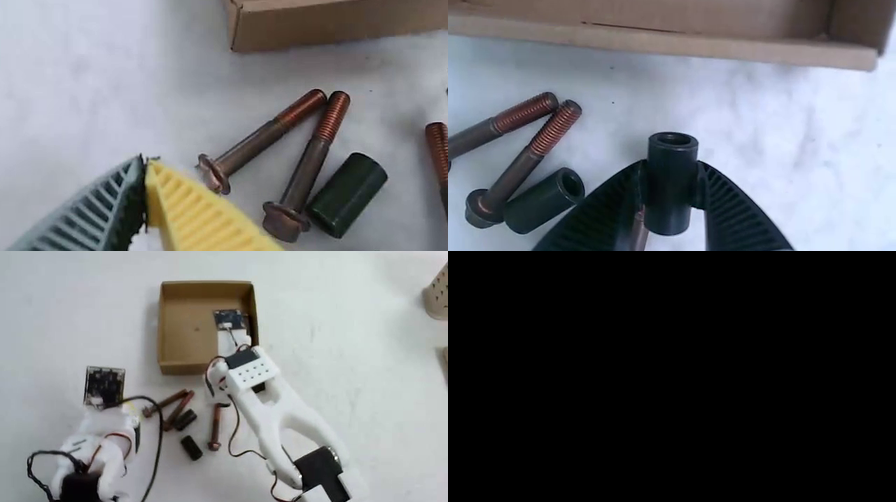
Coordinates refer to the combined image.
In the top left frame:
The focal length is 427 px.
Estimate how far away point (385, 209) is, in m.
0.191
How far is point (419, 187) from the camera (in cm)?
19.4
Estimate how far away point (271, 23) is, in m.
0.200
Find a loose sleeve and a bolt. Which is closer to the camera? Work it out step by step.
Loose sleeve: pixel (349, 194), depth ≈ 18.0 cm
Bolt: pixel (263, 139), depth ≈ 20.0 cm
Compare the depths: 18.0 < 20.0
Closer: loose sleeve
